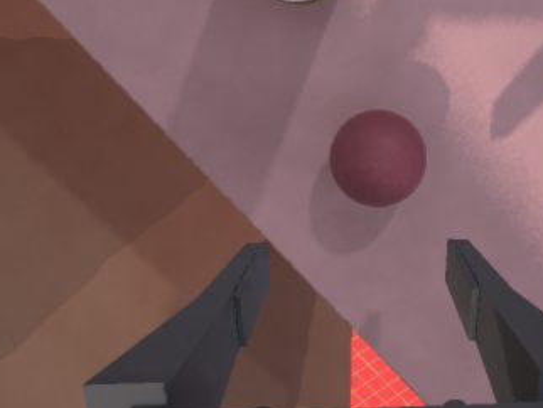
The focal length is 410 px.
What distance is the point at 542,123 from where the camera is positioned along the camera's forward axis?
6.59 inches

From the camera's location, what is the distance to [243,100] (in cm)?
19.5

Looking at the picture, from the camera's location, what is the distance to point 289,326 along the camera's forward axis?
1.870 feet

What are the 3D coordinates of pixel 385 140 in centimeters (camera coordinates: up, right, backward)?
(2.5, 4.5, -15.0)

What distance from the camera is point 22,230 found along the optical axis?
385 millimetres

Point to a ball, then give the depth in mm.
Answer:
(378,159), 150 mm

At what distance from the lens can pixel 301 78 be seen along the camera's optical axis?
18.6 centimetres

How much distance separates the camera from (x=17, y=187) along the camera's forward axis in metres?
0.407

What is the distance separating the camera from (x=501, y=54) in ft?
0.528

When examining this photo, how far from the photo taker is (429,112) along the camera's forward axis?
17.8 cm
